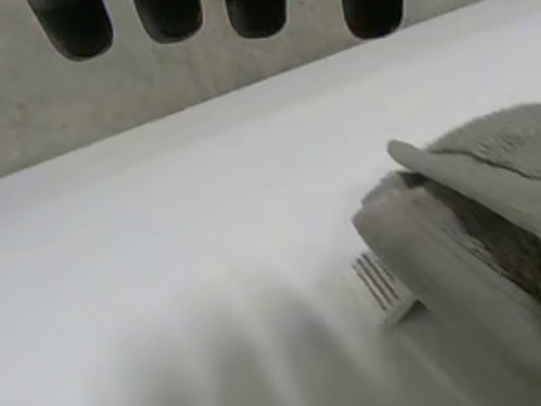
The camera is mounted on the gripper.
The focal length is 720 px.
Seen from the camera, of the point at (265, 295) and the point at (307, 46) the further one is the point at (307, 46).
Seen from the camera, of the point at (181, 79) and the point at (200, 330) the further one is the point at (181, 79).
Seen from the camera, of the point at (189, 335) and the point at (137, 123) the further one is the point at (137, 123).
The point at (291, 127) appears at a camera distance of 51.4 centimetres.
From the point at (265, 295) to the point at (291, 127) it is 21.1 centimetres.
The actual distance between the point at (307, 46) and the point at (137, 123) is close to 17.6 centimetres.
